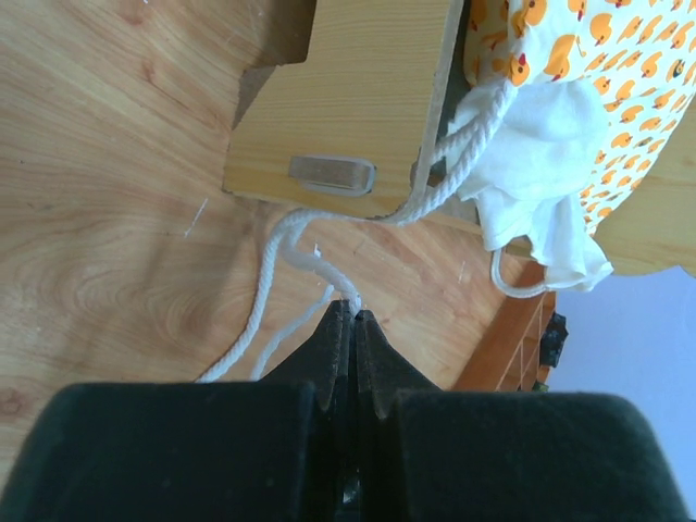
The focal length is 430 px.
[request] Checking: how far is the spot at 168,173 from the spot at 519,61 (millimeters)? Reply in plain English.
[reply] 151 mm or so.
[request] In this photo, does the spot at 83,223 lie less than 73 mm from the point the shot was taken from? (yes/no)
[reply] No
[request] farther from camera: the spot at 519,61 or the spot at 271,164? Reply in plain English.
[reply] The spot at 271,164 is the more distant one.
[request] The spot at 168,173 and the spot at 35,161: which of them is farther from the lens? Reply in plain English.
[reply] It's the spot at 168,173.
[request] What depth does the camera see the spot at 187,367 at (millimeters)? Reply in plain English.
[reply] It's about 220 mm away.
